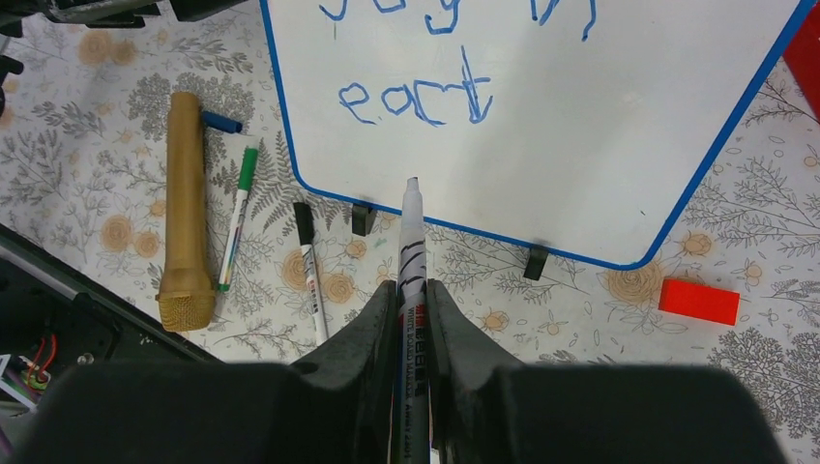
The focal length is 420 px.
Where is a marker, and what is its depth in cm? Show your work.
Position in the image: (251, 149)
Edge pixels: (224, 291), (254, 137)
Span in the image = √((254 − 224)² + (291 − 137)²) = 157 px
Real span ≈ 15.5 cm
Depth = focal length × real span ÷ span in the image = 420 × 15.5 ÷ 157 = 41.5 cm
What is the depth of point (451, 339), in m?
0.090
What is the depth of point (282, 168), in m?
0.410
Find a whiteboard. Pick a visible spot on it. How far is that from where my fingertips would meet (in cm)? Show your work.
Where the fingertips would meet: pixel (411, 288), depth ≈ 14.9 cm
Whiteboard: pixel (556, 106), depth ≈ 25.7 cm
Ahead = object depth − fingertip depth = 25.7 − 14.9 = 10.8 cm
Right of the fingertips ≈ 8.9 cm
Down from the fingertips ≈ -9.9 cm
Straight-line distance = √(ahead² + right² + down²) = √(10.8² + 8.9² + (-9.9)²) = 17.1 cm
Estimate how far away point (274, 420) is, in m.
0.033
